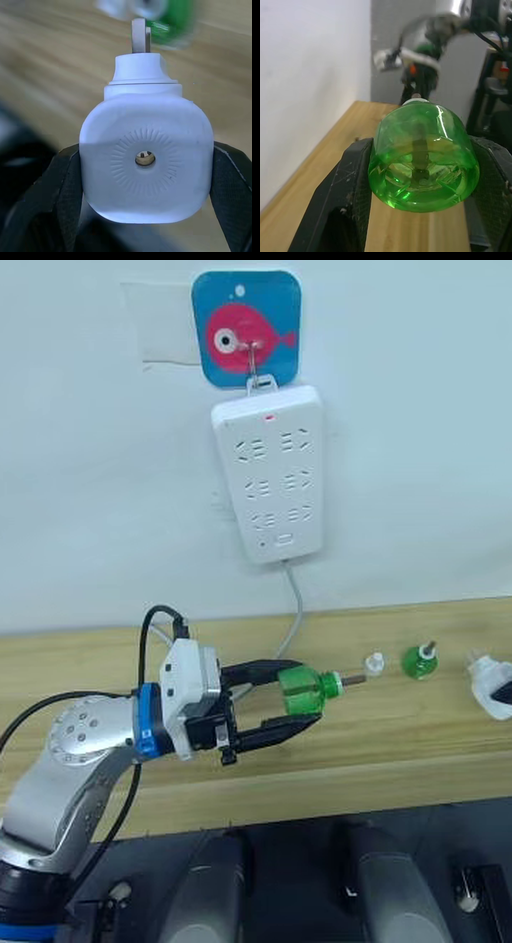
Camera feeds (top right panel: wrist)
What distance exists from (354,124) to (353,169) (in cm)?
46.6

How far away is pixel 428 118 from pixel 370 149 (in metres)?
0.03

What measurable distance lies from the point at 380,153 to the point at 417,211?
0.03 meters

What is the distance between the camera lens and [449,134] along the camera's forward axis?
7.5cm

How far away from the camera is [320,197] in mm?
63

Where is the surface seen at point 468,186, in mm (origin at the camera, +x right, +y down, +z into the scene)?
(32, 23, 77)

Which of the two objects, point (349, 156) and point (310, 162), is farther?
point (310, 162)

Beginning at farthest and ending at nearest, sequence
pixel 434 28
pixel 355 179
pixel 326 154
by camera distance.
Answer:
pixel 326 154, pixel 434 28, pixel 355 179

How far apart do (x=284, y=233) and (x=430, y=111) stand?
1.008 ft

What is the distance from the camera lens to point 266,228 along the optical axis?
30.3 cm

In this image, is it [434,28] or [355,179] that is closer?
[355,179]

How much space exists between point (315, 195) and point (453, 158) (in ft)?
0.15

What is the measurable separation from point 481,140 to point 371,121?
1.544 feet

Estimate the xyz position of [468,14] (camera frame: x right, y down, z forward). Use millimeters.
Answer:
(116, -157, 278)

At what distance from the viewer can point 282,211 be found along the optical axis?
325 millimetres

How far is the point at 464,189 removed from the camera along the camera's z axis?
0.259 feet

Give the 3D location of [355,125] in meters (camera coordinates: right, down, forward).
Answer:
(-0.075, -0.002, 0.523)

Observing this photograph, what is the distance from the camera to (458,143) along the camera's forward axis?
2.88 inches

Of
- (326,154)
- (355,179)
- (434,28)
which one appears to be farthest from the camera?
(326,154)

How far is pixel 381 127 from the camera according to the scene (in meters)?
0.09

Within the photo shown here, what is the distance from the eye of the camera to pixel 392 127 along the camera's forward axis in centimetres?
8.5

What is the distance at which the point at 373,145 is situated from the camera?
0.283 feet
